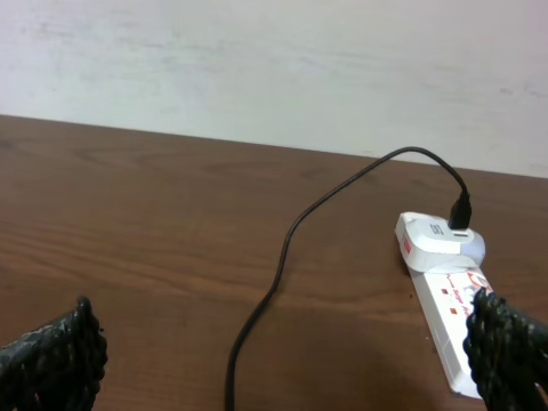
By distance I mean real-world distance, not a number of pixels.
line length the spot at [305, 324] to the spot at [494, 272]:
22 cm
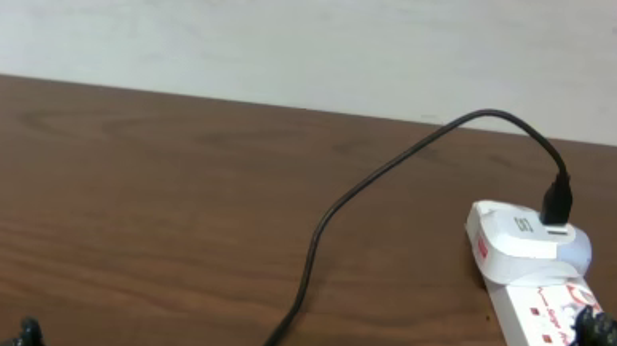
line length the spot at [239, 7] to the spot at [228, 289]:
34 cm
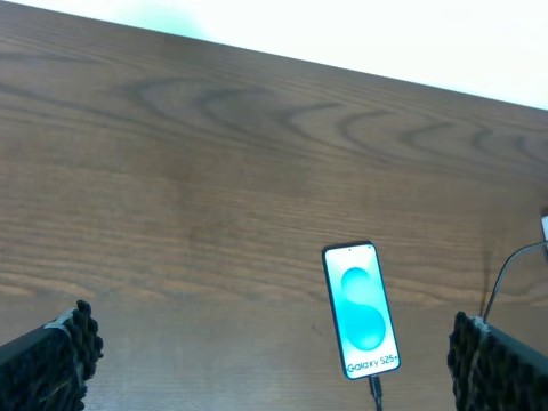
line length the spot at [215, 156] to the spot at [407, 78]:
35 cm
